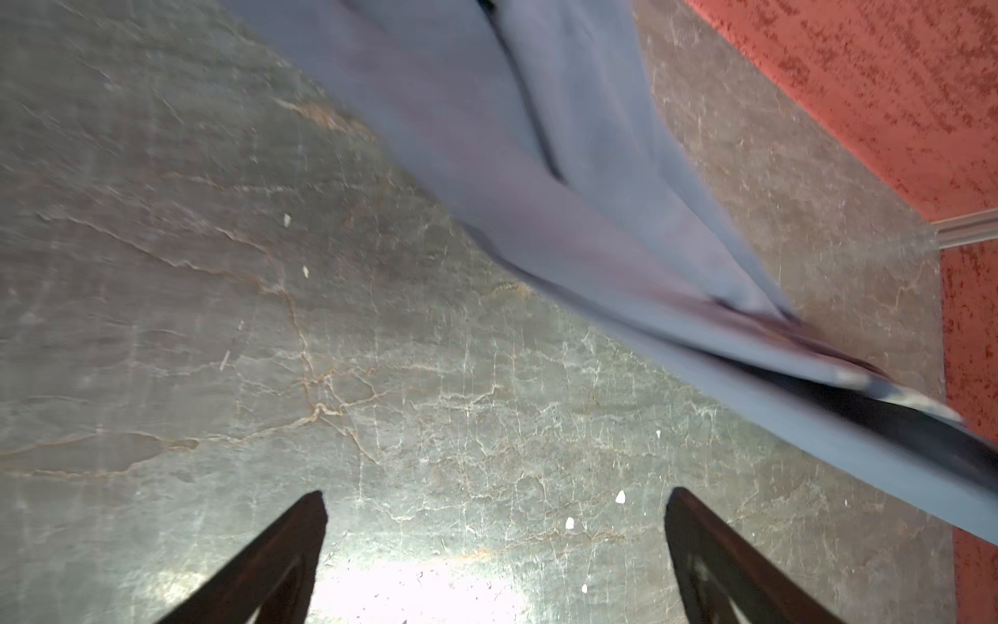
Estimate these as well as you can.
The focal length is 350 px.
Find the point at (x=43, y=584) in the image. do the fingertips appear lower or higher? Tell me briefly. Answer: In the image, the fingertips appear higher than the point at (x=43, y=584).
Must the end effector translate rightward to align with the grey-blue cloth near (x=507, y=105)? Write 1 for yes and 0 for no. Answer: 1
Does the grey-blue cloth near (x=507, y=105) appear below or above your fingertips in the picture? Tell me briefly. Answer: The grey-blue cloth near (x=507, y=105) appears above the fingertips in the picture.
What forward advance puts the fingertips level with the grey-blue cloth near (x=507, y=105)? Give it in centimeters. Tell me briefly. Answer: The approach depth from the fingertips to the grey-blue cloth near (x=507, y=105) is about 24.1 centimeters.
